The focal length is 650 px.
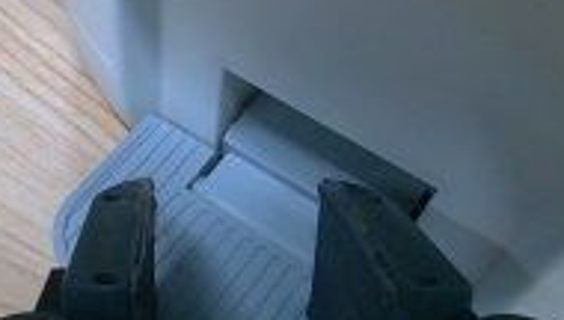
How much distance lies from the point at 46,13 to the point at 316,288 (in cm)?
10.7

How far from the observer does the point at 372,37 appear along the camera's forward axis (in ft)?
0.29

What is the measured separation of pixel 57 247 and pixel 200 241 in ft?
0.08

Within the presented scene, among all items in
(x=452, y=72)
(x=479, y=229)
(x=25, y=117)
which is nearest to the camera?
(x=452, y=72)

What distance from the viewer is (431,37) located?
8.2 cm

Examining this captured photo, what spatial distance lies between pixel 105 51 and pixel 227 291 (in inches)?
2.11

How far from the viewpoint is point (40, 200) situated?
12.9cm

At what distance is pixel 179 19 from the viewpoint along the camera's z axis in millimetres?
106

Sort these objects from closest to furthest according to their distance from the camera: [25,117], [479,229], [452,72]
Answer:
[452,72] < [479,229] < [25,117]

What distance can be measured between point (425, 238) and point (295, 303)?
2.4cm

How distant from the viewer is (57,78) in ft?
0.49

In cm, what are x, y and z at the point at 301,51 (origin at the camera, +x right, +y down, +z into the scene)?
(0.2, -1.6, 9.8)

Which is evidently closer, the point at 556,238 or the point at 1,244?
the point at 556,238

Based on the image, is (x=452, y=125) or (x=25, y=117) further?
(x=25, y=117)

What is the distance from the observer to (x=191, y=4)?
102 millimetres

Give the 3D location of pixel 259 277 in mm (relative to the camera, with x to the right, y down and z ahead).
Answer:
(-4, 19, 104)

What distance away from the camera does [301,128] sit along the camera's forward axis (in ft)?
0.41

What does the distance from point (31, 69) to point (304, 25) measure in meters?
0.08

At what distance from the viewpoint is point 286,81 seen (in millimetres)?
105

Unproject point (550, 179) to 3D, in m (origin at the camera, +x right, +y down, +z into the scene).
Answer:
(0.034, 0.003, 0.088)

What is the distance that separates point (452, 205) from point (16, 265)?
8.0 cm

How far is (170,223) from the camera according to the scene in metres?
0.11

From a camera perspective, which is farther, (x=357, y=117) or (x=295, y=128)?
(x=295, y=128)
